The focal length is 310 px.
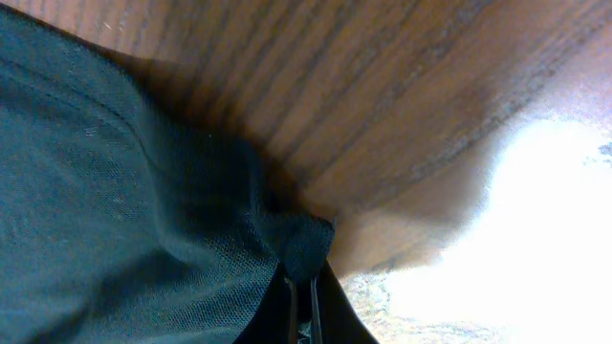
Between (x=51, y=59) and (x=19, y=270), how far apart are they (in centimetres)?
12.9

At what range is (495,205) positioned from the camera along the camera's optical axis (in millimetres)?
69

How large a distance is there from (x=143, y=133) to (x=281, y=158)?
4.1 centimetres

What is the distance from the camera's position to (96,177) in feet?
0.338

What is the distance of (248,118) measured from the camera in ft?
0.251

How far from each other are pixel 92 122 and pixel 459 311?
12.2 centimetres

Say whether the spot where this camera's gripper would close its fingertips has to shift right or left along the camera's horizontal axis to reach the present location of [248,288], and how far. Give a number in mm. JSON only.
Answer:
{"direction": "left", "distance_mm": 18}

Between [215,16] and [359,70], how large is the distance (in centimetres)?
3.3

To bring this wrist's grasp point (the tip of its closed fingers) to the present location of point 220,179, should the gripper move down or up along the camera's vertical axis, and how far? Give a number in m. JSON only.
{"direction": "up", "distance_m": 0.032}

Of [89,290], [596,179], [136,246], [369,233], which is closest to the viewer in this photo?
[596,179]

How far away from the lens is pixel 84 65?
0.082m

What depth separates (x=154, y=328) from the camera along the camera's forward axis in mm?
129

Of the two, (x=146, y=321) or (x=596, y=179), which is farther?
(x=146, y=321)

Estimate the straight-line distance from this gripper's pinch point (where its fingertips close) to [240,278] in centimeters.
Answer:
2.0

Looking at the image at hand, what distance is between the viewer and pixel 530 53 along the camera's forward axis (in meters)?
0.054

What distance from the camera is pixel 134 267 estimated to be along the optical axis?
12.4 centimetres

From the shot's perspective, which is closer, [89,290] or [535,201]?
[535,201]

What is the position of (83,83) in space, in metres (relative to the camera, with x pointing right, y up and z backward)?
(-0.061, 0.024, -0.086)

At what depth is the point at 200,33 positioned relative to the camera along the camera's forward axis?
69 millimetres

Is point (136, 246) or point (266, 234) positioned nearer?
point (266, 234)

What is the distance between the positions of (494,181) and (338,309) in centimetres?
4.3

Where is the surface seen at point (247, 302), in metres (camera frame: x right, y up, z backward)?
(-0.019, -0.044, -0.103)

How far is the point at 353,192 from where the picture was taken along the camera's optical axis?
7.9 cm

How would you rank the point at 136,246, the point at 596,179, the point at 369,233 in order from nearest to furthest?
the point at 596,179
the point at 369,233
the point at 136,246

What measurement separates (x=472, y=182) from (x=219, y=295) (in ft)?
0.287

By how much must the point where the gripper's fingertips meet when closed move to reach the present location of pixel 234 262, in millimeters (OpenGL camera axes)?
(-21, 6, -1)

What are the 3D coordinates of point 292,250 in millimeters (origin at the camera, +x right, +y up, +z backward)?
(-3, -22, -86)
